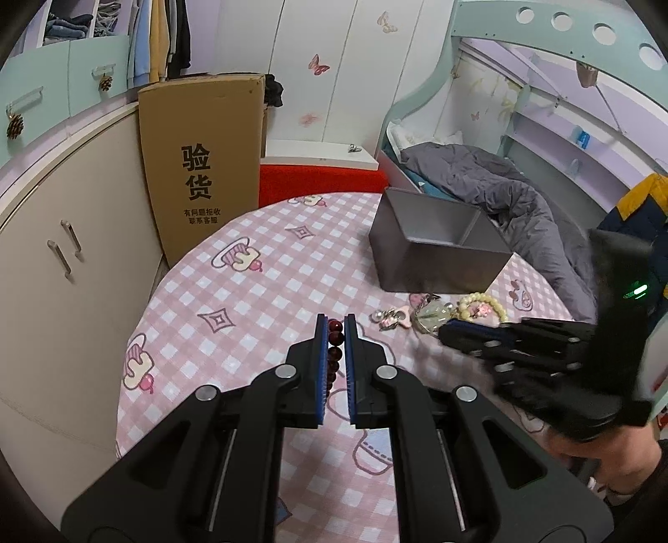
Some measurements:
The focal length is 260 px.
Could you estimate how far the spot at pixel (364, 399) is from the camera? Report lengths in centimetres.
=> Maybe 6.9 cm.
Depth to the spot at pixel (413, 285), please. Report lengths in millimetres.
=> 252 mm or so.
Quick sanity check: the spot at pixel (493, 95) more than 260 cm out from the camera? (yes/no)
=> No
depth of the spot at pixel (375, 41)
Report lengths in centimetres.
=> 109.1 cm or so.
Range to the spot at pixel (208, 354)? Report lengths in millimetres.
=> Looks like 169 mm.
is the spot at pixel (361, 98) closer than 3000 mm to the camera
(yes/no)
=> Yes
